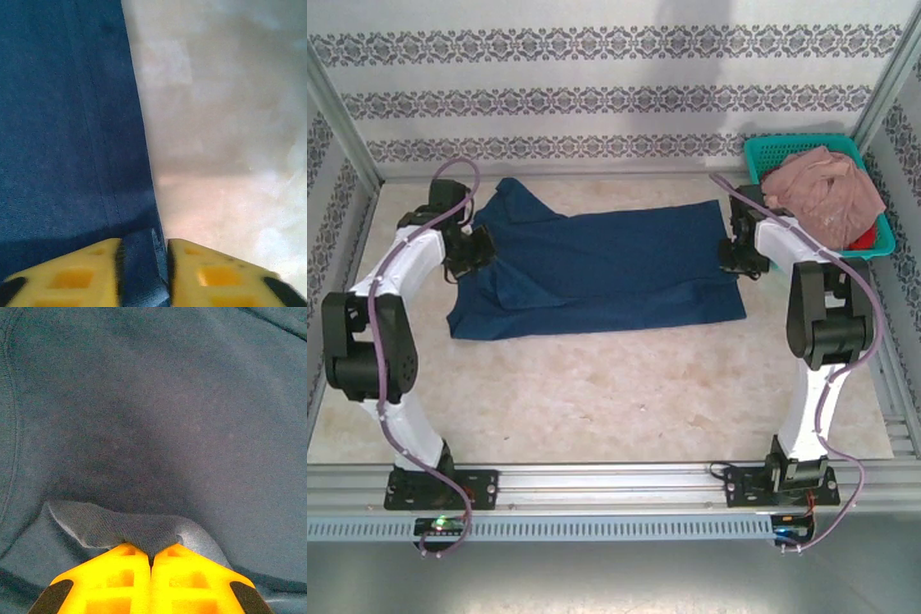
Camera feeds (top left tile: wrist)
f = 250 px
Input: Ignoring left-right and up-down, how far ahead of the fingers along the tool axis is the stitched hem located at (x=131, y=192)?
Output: Something like 3.3 cm.
